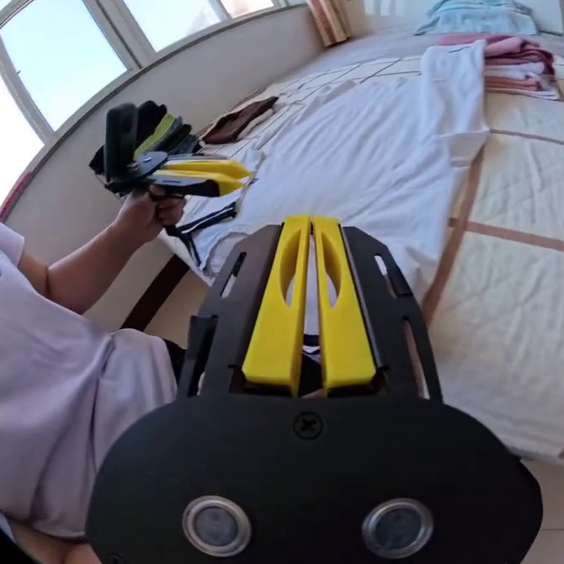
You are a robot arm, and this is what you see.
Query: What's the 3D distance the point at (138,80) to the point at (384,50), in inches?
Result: 64.5in.
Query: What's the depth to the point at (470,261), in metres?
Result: 0.198m.
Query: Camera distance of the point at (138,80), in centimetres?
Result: 106.7cm.
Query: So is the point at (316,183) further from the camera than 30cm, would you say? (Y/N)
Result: Y.
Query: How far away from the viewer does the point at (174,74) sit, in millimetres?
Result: 1184mm.
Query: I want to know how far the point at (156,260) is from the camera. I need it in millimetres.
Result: 1795mm.
